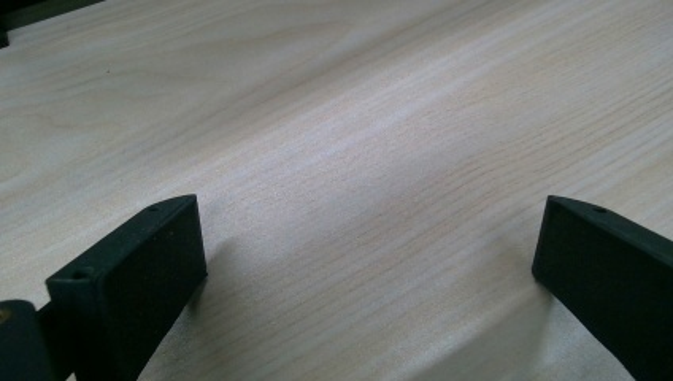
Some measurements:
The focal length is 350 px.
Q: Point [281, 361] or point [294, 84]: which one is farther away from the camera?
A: Point [294, 84].
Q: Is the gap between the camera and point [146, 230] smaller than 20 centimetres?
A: Yes.
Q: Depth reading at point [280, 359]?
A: 11.3 centimetres.
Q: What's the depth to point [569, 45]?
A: 17.7 centimetres.
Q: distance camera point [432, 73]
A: 17.0 centimetres.
